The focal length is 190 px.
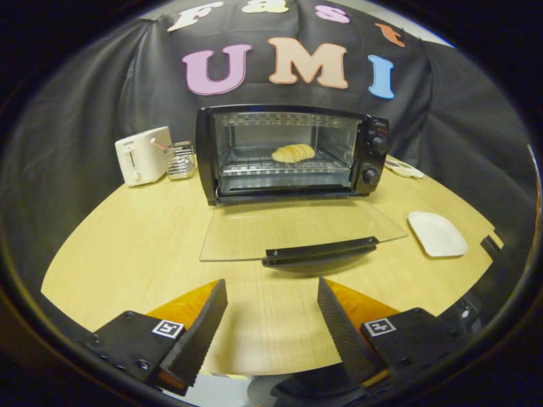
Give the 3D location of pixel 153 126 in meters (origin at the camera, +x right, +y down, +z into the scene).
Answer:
(-0.539, -0.406, 0.645)

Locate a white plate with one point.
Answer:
(437, 233)

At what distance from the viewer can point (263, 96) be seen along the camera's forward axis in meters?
0.633

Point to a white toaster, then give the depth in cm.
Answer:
[142, 156], 37.8 cm

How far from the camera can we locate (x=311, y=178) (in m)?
0.357

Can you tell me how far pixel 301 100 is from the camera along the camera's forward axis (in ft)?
2.138

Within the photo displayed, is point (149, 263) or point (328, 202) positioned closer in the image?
point (149, 263)

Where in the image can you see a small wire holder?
[180,160]

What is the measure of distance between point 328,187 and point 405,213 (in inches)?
7.73

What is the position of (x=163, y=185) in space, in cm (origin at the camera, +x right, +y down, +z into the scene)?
(-28.0, -5.7, 42.2)

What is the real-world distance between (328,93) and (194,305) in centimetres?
86.8

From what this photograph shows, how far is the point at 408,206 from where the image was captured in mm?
360

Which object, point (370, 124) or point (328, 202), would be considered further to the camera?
point (328, 202)

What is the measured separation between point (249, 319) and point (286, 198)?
23.2cm

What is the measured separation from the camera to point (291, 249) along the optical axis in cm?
19.3

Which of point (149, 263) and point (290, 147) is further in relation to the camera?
point (290, 147)

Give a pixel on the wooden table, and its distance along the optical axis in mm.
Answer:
(136, 254), 213 mm

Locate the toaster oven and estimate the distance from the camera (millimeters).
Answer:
(291, 152), 332 millimeters

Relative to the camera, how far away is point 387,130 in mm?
274

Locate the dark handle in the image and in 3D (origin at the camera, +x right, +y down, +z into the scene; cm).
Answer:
[321, 252], at (5.4, 6.0, 18.7)

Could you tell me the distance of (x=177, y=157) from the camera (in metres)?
0.444

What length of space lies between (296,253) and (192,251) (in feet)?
0.474

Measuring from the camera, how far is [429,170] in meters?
0.828
